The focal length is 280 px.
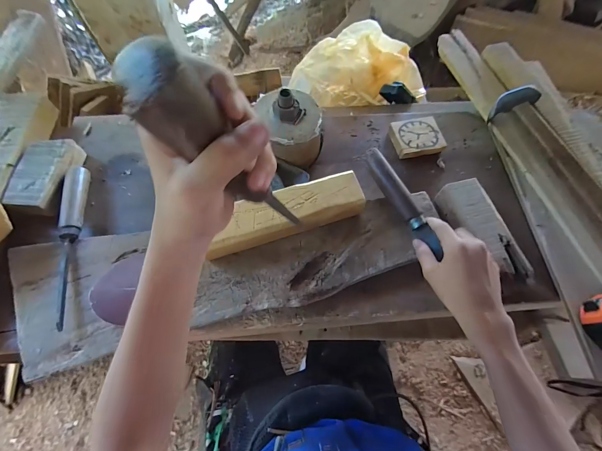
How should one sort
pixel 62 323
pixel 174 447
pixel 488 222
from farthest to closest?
pixel 174 447, pixel 488 222, pixel 62 323

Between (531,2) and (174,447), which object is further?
(531,2)

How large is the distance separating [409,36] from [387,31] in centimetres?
11.3

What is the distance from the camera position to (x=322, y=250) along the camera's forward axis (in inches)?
14.63

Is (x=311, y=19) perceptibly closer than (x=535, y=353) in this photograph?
No

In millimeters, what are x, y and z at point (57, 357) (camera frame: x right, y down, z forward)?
(-271, 147, 316)

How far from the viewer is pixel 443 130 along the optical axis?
492mm

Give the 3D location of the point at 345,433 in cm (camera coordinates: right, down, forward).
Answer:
(5.5, 25.4, 34.7)

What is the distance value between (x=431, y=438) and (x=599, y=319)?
2.864 feet

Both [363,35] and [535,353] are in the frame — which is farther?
[535,353]

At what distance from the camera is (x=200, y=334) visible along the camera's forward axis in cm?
35.6

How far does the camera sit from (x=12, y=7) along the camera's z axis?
0.587 meters

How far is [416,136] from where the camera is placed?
1.504 ft

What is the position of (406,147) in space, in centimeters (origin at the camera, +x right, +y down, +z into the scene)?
(16.8, -12.3, 44.9)

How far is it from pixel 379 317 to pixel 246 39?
94.30 inches

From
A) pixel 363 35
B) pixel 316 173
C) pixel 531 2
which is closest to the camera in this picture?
pixel 316 173

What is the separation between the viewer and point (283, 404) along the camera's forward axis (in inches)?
14.44

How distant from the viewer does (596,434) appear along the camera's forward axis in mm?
913

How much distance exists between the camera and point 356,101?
22.56 inches

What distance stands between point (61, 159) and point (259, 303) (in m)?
0.372

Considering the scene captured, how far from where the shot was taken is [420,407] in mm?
964

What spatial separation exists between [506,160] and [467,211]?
0.504ft

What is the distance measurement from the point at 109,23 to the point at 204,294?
597mm
